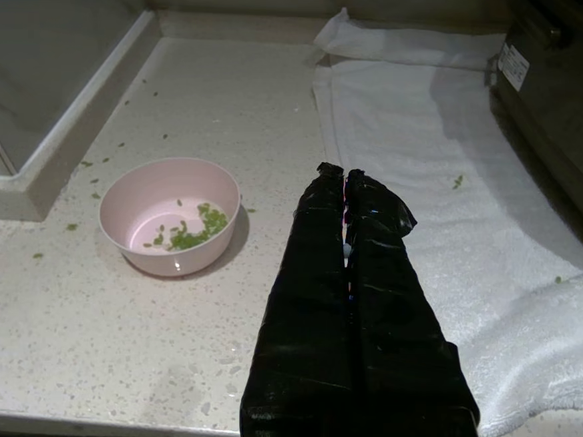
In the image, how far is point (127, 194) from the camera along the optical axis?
402 mm

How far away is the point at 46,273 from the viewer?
0.379 metres

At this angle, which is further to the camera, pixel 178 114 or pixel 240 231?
pixel 178 114

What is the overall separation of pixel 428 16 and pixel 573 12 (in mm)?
332

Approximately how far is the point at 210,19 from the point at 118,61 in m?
0.190

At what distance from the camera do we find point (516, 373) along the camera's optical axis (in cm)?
30.8

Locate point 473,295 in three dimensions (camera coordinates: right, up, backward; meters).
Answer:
(0.153, -0.065, -0.360)

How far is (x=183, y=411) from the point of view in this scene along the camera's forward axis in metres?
0.300

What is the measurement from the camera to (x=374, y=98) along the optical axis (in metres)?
0.565

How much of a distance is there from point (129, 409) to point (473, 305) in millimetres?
272

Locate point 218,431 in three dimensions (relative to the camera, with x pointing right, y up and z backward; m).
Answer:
(-0.047, -0.140, -0.285)

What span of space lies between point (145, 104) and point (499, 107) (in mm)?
450

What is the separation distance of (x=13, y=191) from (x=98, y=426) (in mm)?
227

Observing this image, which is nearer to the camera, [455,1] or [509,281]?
[509,281]

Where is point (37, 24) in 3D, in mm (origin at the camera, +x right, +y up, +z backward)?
(-243, 186, -423)

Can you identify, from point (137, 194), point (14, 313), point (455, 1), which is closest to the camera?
point (14, 313)

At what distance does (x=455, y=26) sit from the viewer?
672 millimetres

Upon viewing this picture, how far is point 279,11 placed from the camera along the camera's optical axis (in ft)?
2.239

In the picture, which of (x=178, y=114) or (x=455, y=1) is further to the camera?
(x=455, y=1)

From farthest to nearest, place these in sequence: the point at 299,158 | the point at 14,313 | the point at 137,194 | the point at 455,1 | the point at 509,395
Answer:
the point at 455,1, the point at 299,158, the point at 137,194, the point at 14,313, the point at 509,395

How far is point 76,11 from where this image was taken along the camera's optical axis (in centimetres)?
49.0

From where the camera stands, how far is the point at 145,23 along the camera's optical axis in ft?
2.143

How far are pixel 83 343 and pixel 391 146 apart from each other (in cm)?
36.8
